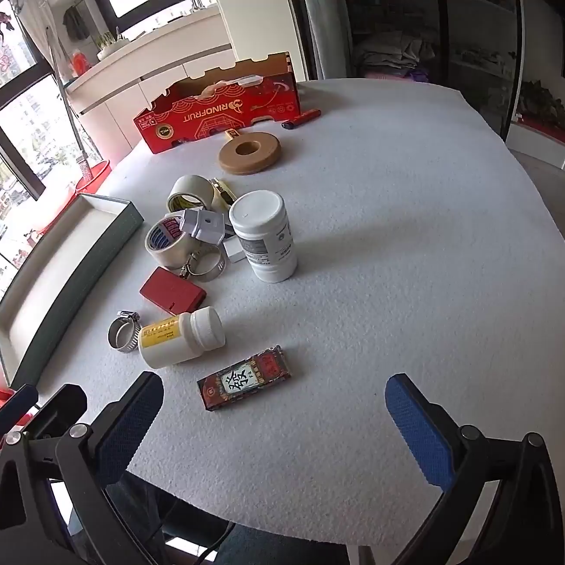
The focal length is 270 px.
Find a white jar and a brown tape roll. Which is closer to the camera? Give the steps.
White jar: pixel (259, 218), depth ≈ 17.0 cm
Brown tape roll: pixel (249, 154), depth ≈ 33.1 cm
Comparison: 17.0 < 33.1
Closer: white jar
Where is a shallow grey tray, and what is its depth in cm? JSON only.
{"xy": [70, 257], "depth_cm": 29.6}
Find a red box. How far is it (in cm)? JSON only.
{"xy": [177, 118], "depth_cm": 36.8}
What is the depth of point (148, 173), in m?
0.379
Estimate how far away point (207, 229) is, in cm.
23.1
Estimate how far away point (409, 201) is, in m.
0.253
